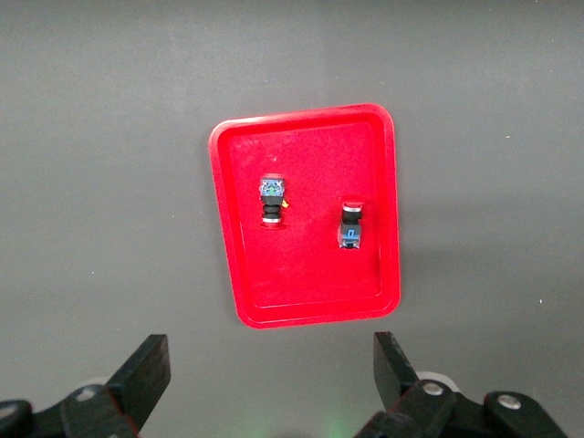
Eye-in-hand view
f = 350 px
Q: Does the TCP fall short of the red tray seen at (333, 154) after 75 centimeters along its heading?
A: Nope
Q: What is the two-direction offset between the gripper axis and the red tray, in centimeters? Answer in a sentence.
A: In the wrist camera view, aligning the jaws with the red tray takes a move of 6.8 centimeters to the right and 13.2 centimeters up.
